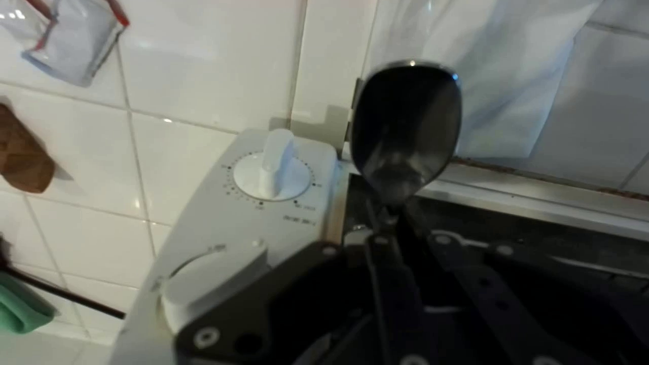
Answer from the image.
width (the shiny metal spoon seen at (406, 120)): 4.4cm.
